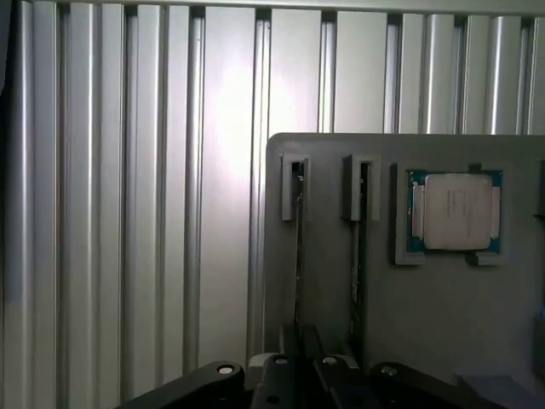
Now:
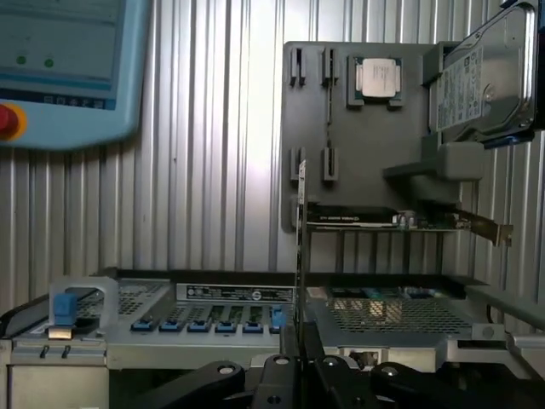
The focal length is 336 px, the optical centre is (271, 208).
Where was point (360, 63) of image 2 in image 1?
[420, 183]
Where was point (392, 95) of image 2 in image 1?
[485, 245]
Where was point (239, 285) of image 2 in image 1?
out of view
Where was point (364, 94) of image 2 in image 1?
[429, 244]
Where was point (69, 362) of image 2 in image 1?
out of view
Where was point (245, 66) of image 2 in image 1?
[196, 183]
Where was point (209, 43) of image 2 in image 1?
[127, 141]
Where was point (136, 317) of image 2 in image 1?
out of view
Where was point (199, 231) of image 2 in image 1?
out of view
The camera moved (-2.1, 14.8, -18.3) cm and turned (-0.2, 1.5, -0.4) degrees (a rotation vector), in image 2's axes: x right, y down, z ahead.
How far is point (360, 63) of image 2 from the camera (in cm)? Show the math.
Match in image 1: (420, 183)
Lens distortion: small
Without the rotation = (420, 183) rotated by (0.2, -1.5, 0.4) degrees = (410, 183)
Shift in y = 183 − 63 = 120 px
Pixels from centre = 183 − 208 = -25 px
Depth = (focal length × move down − pixels from centre × move ahead) / shift = (336 × 14.8 − (-25) × (-18.3)) / 120 = (4972.8 − 457.5) / 120 = 4515.3 / 120 = 37.6 cm
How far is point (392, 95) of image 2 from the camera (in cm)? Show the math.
Match in image 1: (485, 245)
Lens distortion: small
Without the rotation = (485, 245) rotated by (0.2, -1.5, 0.4) degrees = (473, 245)
Shift in y = 245 − 95 = 150 px
Pixels from centre = 245 − 208 = 37 px
Depth = (focal length × move down − pixels from centre × move ahead) / shift = (336 × 14.8 − 37 × (-18.3)) / 150 = (4972.8 − (-677.1)) / 150 = 5649.9 / 150 = 37.7 cm
